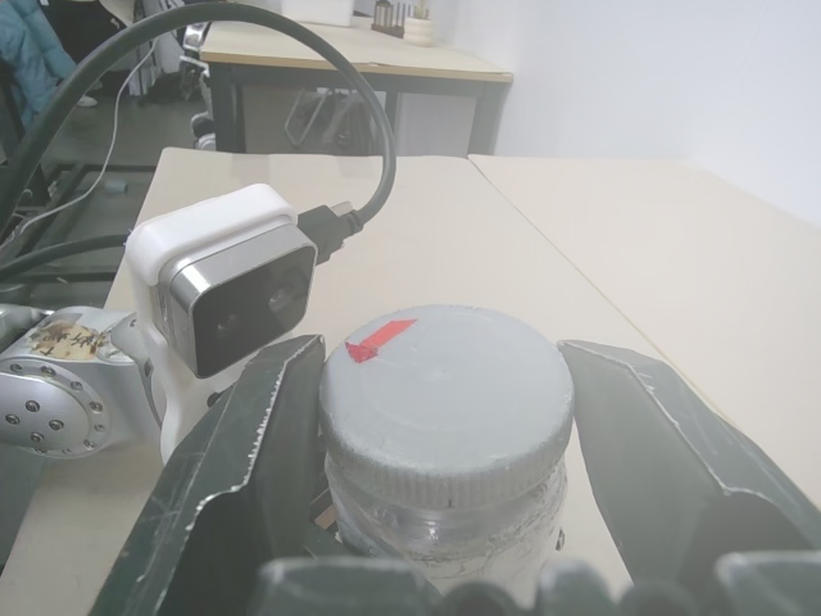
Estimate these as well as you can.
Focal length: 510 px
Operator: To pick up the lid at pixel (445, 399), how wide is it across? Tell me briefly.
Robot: Around 42 mm, I'd say.
